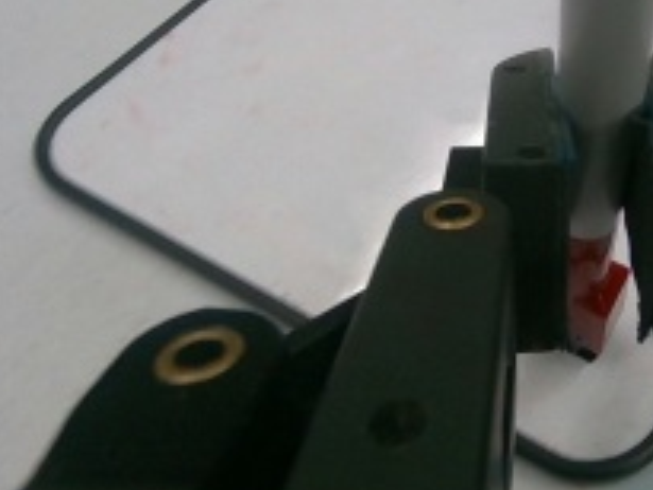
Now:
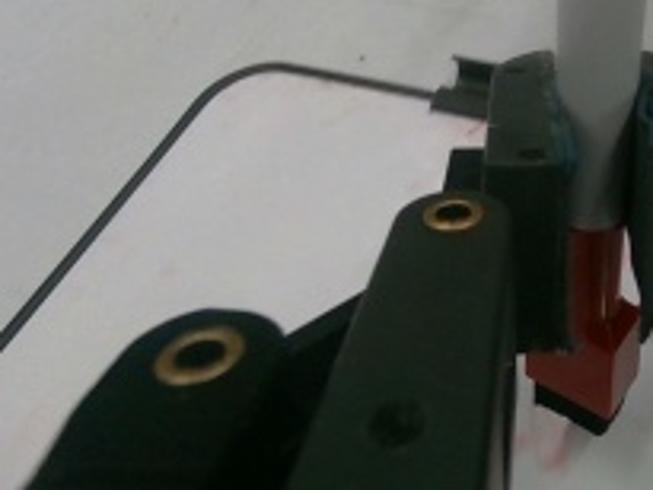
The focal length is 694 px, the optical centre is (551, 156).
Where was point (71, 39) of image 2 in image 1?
out of view
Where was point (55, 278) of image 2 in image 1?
out of view
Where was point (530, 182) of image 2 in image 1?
on the gripper
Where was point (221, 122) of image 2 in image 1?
out of view
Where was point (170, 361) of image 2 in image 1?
on the gripper
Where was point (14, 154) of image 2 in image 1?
out of view
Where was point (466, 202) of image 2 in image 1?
on the gripper
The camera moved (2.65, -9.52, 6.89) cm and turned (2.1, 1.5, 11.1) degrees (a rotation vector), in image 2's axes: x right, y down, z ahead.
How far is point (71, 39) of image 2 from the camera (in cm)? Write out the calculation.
Same point in image 1: out of view, so can't triangulate
Estimated depth ~ 21.9 cm
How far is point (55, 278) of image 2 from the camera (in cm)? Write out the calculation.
Same point in image 1: out of view, so can't triangulate
Estimated depth ~ 16.1 cm
